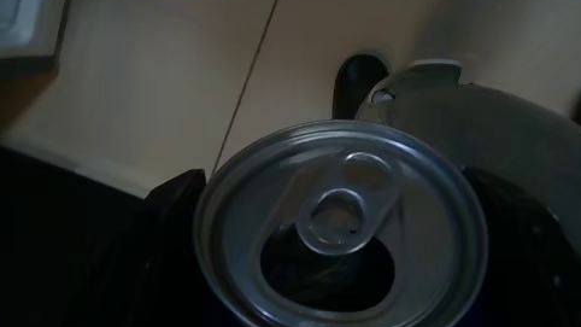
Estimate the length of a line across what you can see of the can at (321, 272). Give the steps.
Actual size ≈ 4.4 cm
Opposite edges: (200, 269), (482, 278)
Size in pixels = √((482 - 200)² + (278 - 269)²) = 282 px
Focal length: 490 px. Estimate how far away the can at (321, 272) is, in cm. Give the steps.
Depth = focal length × actual size / size in pixels = 490 × 4.4 / 282 = 7.6 cm
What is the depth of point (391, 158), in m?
0.094
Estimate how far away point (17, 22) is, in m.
0.579
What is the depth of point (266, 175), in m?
0.093
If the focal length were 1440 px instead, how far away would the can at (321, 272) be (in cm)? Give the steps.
Depth = focal length × actual size / size in pixels = 1440 × 4.4 / 282 = 22.5 cm
